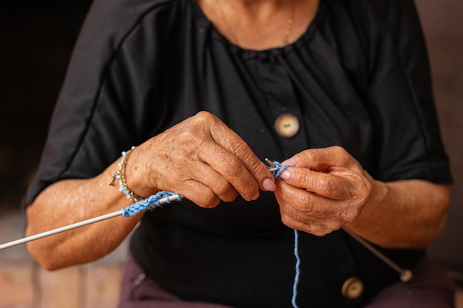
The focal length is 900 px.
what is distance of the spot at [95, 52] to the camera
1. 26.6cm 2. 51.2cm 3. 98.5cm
3
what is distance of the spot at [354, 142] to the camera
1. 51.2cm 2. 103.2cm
2
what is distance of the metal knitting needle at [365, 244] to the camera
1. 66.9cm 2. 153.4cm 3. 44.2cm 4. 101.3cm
4
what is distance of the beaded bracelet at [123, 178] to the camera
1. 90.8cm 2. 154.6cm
1
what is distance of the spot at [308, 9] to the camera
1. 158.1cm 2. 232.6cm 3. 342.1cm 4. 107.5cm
4
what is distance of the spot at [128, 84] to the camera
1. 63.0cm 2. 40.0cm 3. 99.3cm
3
